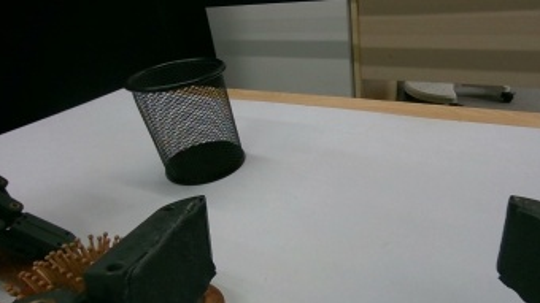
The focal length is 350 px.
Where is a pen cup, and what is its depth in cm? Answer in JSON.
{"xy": [177, 89], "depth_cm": 28.1}
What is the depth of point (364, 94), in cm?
160.5
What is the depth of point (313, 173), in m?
0.331
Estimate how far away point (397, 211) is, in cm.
27.0
